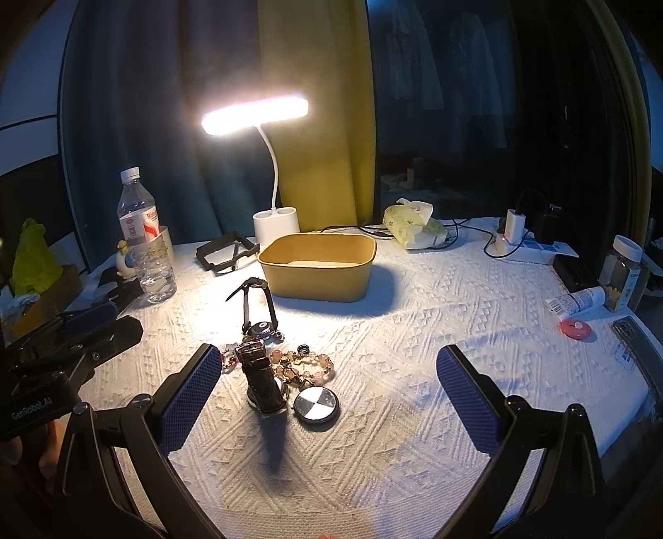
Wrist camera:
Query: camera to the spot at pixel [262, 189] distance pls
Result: 0.549 metres
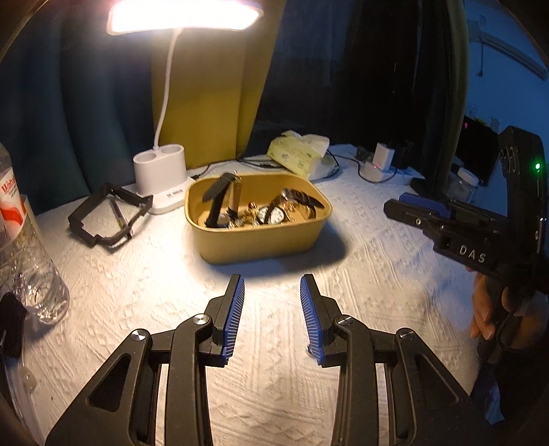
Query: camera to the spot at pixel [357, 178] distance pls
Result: 0.458 metres
